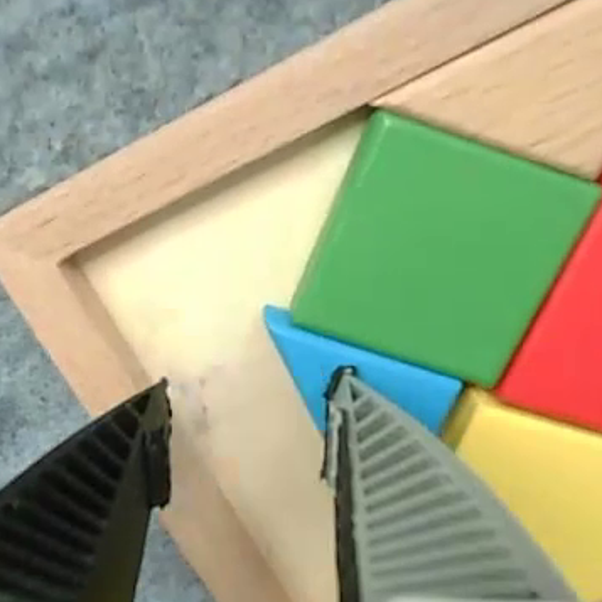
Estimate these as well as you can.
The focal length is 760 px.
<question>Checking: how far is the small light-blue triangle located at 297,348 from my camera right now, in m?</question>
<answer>0.123</answer>
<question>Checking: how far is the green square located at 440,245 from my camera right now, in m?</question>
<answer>0.113</answer>
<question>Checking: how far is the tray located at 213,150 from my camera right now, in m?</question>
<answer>0.110</answer>
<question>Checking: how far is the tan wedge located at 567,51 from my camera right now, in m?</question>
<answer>0.103</answer>
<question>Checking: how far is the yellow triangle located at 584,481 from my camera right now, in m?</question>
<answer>0.126</answer>
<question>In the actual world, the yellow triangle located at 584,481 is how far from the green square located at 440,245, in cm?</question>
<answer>4.9</answer>
